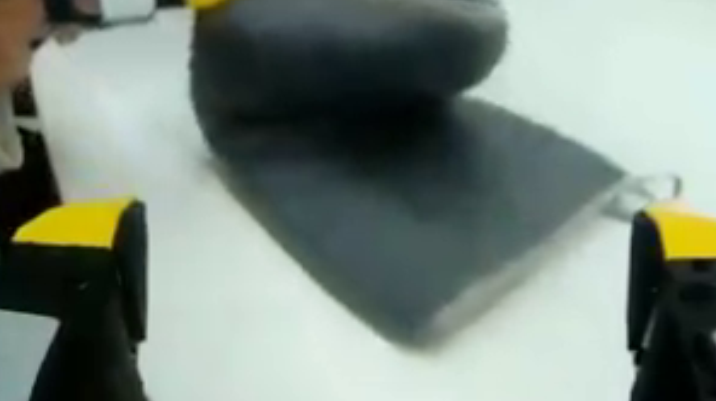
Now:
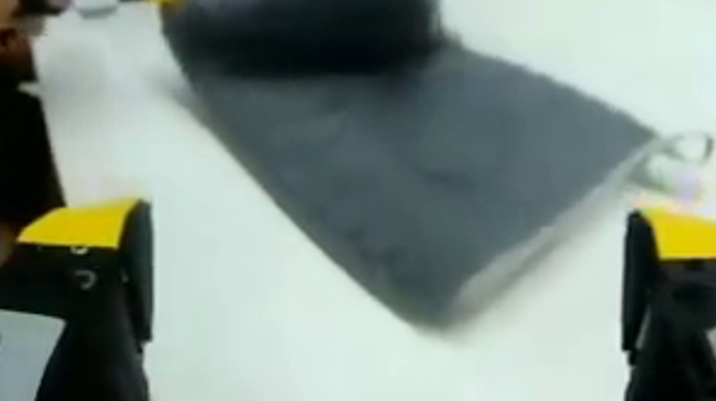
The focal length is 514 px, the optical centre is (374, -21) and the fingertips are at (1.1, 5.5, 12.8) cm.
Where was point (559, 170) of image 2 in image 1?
[529, 207]
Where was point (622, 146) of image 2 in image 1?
[592, 184]
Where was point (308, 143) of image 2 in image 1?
[304, 176]
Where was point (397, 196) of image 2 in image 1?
[380, 231]
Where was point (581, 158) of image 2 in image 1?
[551, 196]
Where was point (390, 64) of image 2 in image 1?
[382, 99]
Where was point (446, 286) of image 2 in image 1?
[422, 312]
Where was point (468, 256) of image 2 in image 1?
[442, 285]
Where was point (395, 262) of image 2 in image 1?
[377, 288]
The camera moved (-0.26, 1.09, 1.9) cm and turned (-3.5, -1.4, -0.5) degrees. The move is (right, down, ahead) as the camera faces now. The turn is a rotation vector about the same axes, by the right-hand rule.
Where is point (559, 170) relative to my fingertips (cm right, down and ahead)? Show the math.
In image 1: (529, 207)
Lens distortion: too large to triangulate
Depth by eye: about 21.6 cm
Right of the camera: about 8.6 cm
Down from the camera: about 8.9 cm
Offset = (right, down, depth) - fingertips = (8.6, 8.9, 21.6) - (1.1, 5.5, 12.8) = (7.5, 3.4, 8.8) cm
If I closed now, would that point be between the fingertips? no
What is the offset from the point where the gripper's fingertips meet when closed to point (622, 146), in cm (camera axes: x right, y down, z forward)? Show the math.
In image 1: (592, 184)
Lens distortion: too large to triangulate
Depth by eye: about 22.8 cm
Right of the camera: about 12.5 cm
Down from the camera: about 8.4 cm
Offset = (right, down, depth) - fingertips = (12.5, 8.4, 22.8) - (1.1, 5.5, 12.8) = (11.4, 2.9, 10.0) cm
If I closed now, would that point be between the fingertips? no
